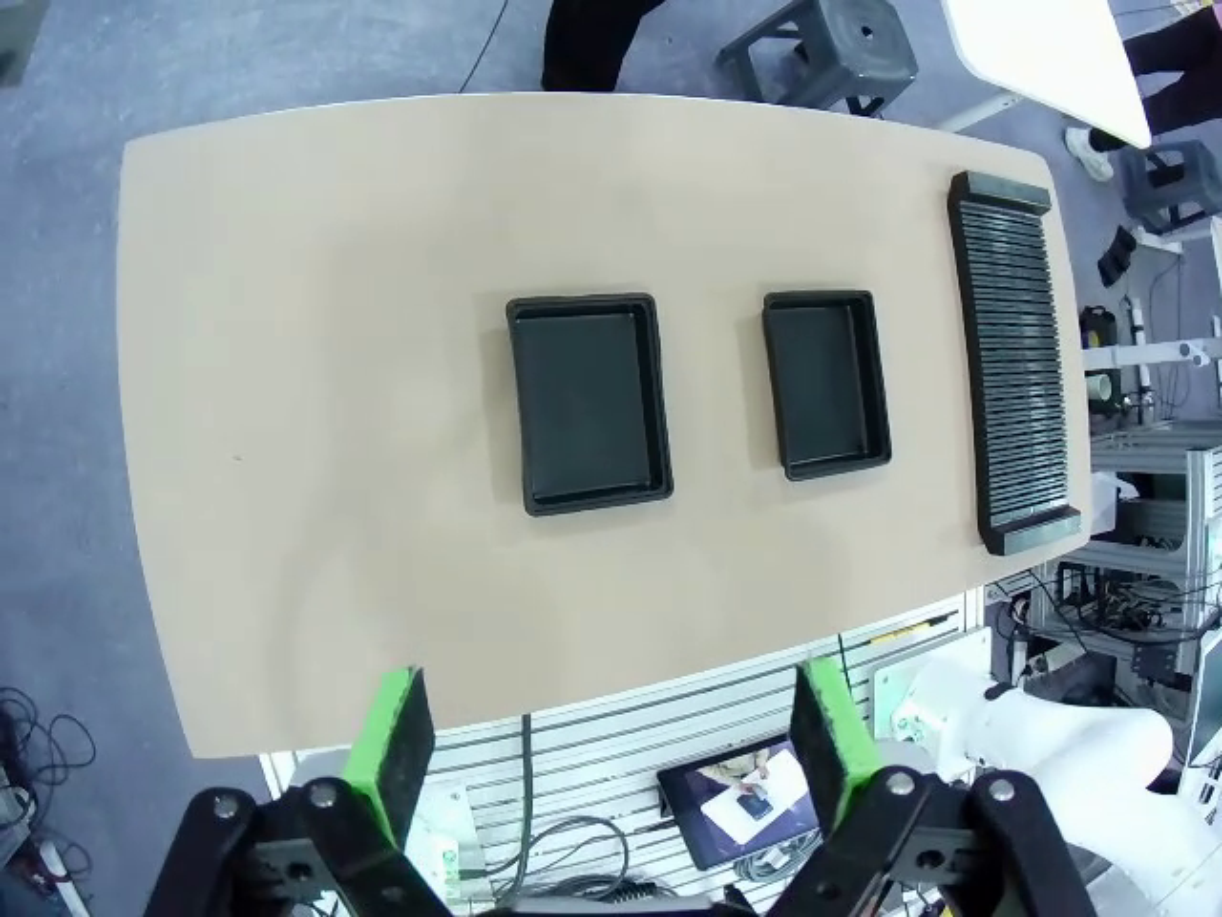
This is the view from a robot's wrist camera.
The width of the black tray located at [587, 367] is 5 inches.
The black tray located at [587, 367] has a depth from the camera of 25 inches.
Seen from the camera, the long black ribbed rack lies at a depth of 31 inches.
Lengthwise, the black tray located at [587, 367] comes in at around 7 inches.
